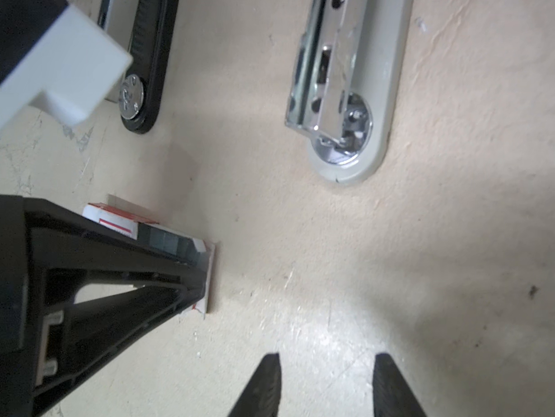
Depth ordering question: the chrome magazine located at <348, 51> in front of the black stapler located at <142, 27> relative to the camera? (Y/N) Y.
Where along the depth axis is point <508, 381>, counting from the camera? 90 millimeters.
So how far away from us is point <405, 92> in this picture? 116 millimeters.
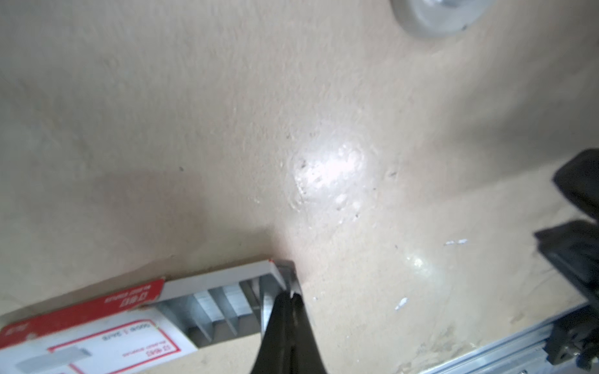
Depth ordering question: the staples located at <222, 307> in front of point <355, 243> relative to the camera? (Y/N) Y.
Where along the depth axis is point <389, 136>, counting from the camera? 92 millimeters.
So how far away from us is point <275, 80> in this picture? 72 millimeters.
